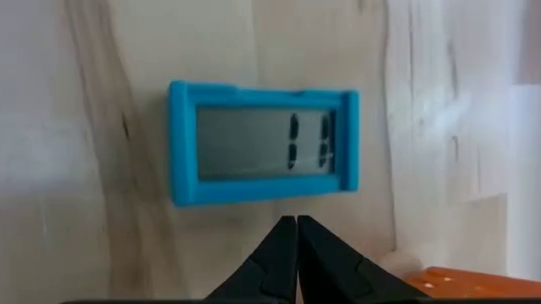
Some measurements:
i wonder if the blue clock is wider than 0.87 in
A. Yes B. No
A

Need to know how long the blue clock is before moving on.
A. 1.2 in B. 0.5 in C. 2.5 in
C

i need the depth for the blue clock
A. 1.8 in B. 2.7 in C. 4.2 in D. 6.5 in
C

